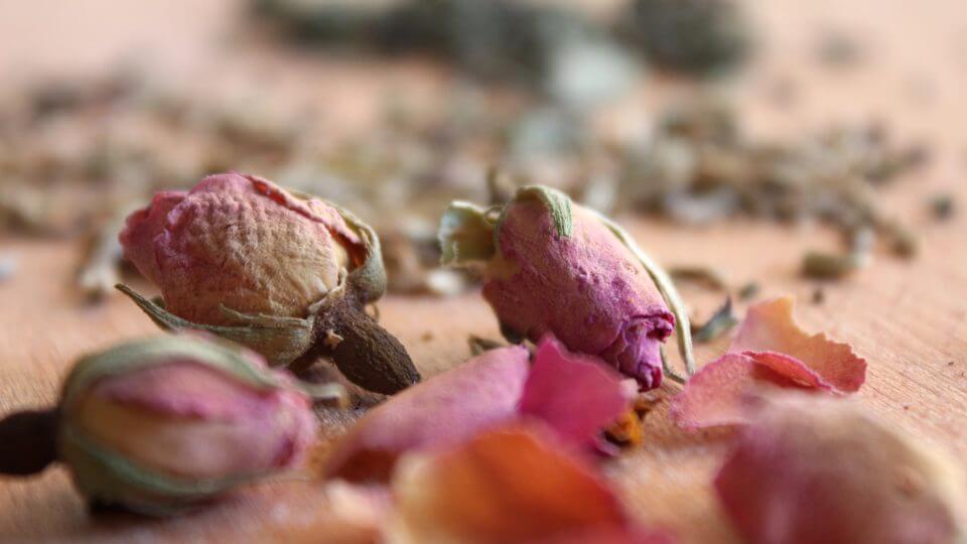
Q: what is distance of the dried herb fragment seen at (268,276) to the camera
Give it in centimeters.
A: 10.3 centimetres.
Q: Is the dried herb fragment seen at (268,276)'s width under 2 centimetres? Answer yes or no.
A: Yes.
Q: Guess how far the pink petal seen at (433,413) is from the lens. Give it in centimeters.
A: 9.6 centimetres.
